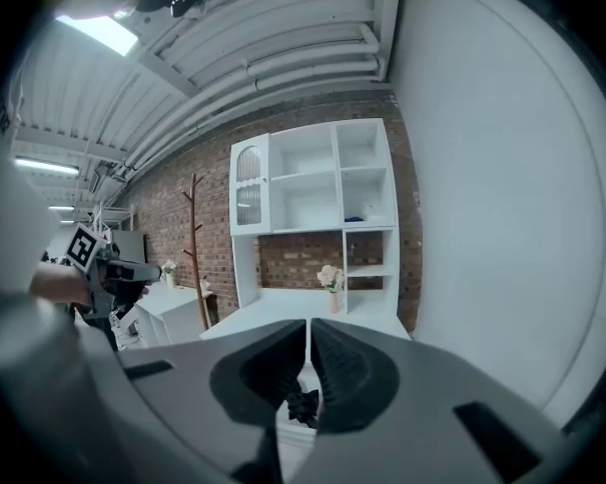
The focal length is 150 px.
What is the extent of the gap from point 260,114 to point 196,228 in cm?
123.9

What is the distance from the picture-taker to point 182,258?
1503 mm

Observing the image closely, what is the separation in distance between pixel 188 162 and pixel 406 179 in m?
2.261

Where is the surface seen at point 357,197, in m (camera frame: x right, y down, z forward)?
(0.356, -0.295, 0.945)

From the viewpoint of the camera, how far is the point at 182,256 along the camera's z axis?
1.502 m

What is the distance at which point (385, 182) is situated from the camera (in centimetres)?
77.0

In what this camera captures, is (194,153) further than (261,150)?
Yes

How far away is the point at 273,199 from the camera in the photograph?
2.937ft

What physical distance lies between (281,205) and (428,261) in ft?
3.581

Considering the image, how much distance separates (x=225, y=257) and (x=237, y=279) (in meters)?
0.490

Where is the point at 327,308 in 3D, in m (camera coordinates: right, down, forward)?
(0.149, 0.417, 0.893)

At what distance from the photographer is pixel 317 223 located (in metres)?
1.028

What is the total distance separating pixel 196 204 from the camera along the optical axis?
1418 mm

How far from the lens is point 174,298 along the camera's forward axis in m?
1.095

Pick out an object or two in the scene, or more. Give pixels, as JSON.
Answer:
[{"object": "umbrella", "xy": [303, 405]}]

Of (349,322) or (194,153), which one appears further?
(194,153)

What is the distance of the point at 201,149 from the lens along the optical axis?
1.410 meters

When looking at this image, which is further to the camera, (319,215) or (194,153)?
(194,153)
